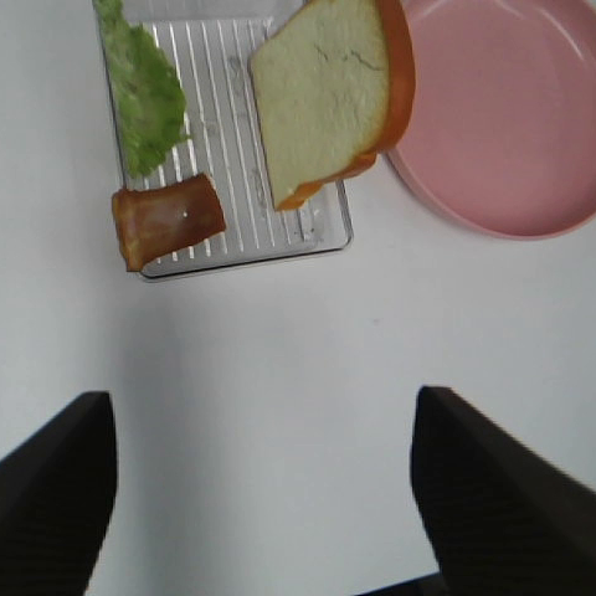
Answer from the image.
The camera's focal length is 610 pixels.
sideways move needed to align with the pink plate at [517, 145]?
right: 19.6 centimeters
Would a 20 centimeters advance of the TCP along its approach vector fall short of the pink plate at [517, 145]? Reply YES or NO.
YES
